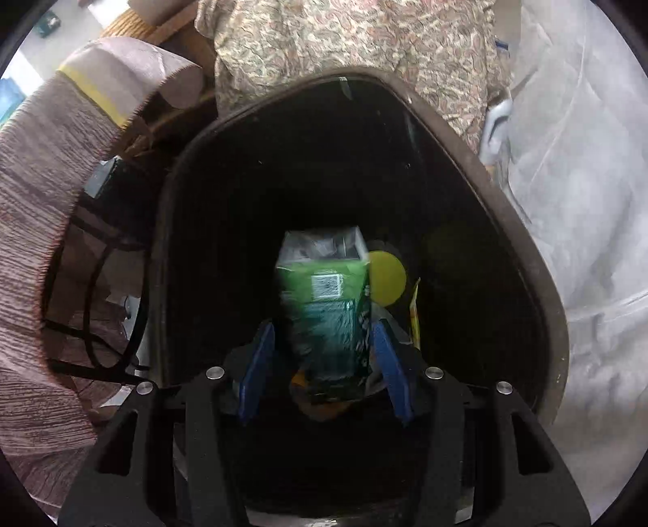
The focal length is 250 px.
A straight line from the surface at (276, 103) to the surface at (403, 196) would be 14.9cm long.
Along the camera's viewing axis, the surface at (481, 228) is 10.3cm out.
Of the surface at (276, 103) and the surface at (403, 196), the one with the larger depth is the surface at (403, 196).
